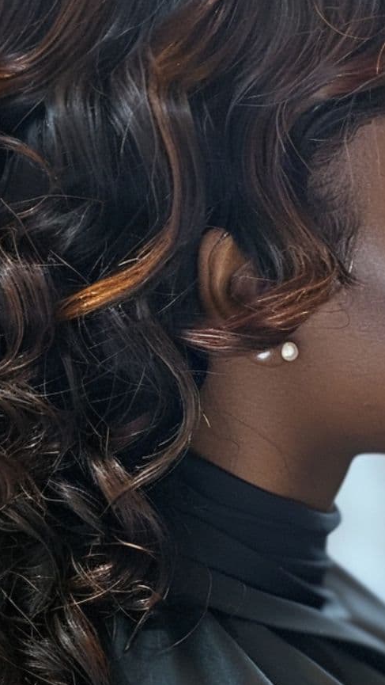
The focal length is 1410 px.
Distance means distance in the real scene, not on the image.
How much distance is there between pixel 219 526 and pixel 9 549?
0.36 ft

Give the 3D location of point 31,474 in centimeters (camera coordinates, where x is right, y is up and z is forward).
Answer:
(-7, -6, 64)

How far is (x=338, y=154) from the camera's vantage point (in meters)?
0.63

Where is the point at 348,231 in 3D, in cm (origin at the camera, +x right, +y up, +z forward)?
(7, 5, 64)

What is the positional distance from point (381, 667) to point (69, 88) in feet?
1.24

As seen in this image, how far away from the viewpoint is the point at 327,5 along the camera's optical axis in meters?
0.62

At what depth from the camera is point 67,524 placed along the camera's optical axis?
65 cm

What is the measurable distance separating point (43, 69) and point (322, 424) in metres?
0.22

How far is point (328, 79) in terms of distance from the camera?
2.00 feet

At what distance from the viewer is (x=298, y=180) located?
2.05ft

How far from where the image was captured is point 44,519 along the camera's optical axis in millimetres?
641

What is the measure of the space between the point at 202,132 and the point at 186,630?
236mm

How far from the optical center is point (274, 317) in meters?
0.62

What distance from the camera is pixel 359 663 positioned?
0.77 metres

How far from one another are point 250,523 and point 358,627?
0.54 ft

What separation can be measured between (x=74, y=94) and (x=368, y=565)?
7.76ft

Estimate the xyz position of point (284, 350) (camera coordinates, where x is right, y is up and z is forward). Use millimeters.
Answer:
(44, -4, 663)

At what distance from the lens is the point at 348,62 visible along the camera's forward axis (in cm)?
61
